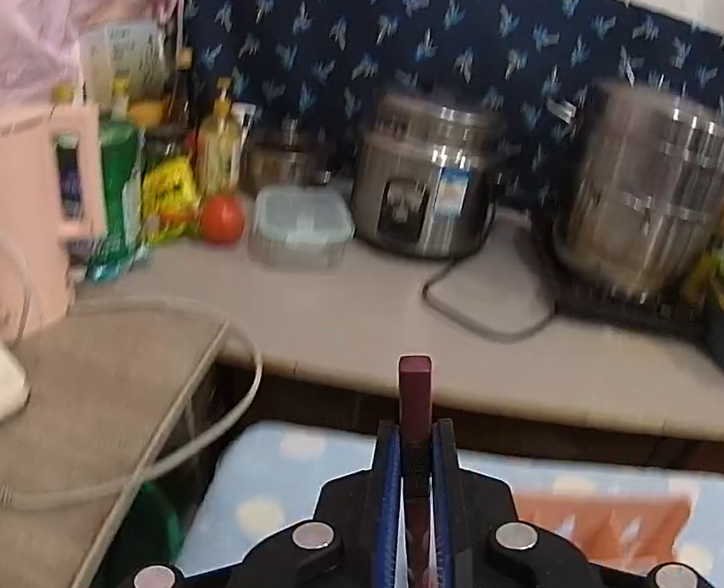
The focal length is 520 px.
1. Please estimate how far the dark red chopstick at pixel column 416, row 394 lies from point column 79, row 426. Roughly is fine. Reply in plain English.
The vector from the dark red chopstick at pixel column 416, row 394 to point column 79, row 426 has a length of 43 centimetres.
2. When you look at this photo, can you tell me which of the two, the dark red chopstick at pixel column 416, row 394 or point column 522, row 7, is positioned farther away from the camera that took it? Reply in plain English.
Seen from the camera, of the dark red chopstick at pixel column 416, row 394 and point column 522, row 7 the further one is point column 522, row 7.
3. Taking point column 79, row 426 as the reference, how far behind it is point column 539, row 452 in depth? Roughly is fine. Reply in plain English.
From the camera, point column 539, row 452 is more distant than point column 79, row 426 by 25 centimetres.
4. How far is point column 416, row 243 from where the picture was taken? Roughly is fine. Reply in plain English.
Measured from the camera, point column 416, row 243 is 83 centimetres away.
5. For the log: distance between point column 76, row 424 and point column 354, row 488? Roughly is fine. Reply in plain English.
Point column 354, row 488 lies at a distance from point column 76, row 424 of about 43 centimetres.
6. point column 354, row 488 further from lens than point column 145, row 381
No
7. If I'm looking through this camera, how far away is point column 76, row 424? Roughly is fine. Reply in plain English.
The range from the camera to point column 76, row 424 is 42 centimetres.
